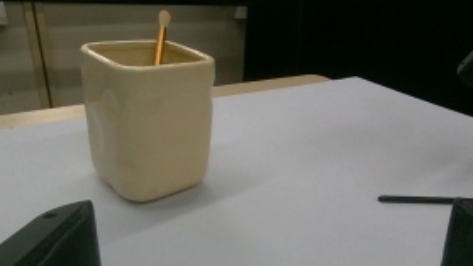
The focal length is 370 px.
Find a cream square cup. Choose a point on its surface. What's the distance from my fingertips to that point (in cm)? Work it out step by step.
Where the fingertips would meet: pixel (266, 214), depth ~ 11.4 cm
Cream square cup: pixel (148, 100), depth ~ 24.8 cm
Ahead = object depth - fingertip depth = 24.8 - 11.4 = 13.4 cm
Right of the fingertips ~ -6.8 cm
Down from the fingertips ~ -6.8 cm
Distance = sqrt(ahead**2 + right**2 + down**2) = sqrt(13.4**2 + (-6.8)**2 + (-6.8)**2) = 16.5 cm
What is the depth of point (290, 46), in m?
1.501
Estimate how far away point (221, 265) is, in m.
0.247
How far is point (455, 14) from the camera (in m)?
0.967
